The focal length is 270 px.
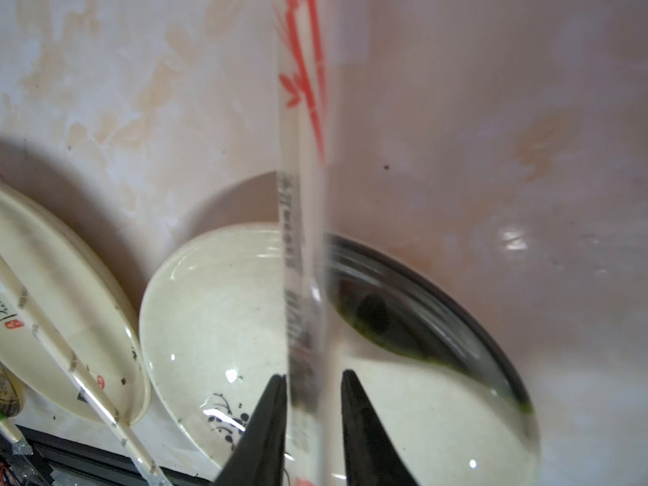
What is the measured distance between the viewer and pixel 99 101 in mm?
96

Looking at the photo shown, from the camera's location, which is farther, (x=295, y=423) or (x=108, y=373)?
(x=108, y=373)

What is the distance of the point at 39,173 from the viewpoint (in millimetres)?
119

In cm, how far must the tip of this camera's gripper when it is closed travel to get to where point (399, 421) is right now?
4.4

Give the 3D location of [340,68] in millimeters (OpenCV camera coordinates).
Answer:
(4, -44, 72)

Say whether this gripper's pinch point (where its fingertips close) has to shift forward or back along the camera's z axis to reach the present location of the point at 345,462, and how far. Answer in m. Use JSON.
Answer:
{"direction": "back", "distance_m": 0.023}

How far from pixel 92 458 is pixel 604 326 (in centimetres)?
39.3

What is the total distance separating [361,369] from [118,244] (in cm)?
12.1

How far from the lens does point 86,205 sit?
0.391 feet

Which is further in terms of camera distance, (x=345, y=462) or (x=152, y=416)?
(x=152, y=416)

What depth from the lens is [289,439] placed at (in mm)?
100

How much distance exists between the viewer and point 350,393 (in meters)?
0.083

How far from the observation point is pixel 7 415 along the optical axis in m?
0.221

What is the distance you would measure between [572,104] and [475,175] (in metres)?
0.023

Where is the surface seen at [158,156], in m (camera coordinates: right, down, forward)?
(-0.062, -0.030, 0.099)

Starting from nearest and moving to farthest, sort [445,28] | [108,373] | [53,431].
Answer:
[445,28] < [108,373] < [53,431]

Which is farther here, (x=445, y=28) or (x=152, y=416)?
(x=152, y=416)

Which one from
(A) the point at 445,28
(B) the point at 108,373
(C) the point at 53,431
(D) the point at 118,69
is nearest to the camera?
(A) the point at 445,28

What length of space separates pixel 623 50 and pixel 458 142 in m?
0.033

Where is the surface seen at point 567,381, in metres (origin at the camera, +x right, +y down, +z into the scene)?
(0.077, 0.041, 0.091)

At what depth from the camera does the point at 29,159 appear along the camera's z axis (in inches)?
4.61

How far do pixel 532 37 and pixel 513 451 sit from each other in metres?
0.116

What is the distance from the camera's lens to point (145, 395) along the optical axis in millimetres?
136

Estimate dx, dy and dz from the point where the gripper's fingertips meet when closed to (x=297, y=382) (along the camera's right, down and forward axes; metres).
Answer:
(-0.006, -0.001, 0.001)

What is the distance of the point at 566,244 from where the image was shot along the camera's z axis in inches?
3.01

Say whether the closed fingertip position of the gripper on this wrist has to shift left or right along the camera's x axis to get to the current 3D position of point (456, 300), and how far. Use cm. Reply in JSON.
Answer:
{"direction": "right", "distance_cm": 4.5}

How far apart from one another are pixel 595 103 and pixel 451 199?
1.36 inches
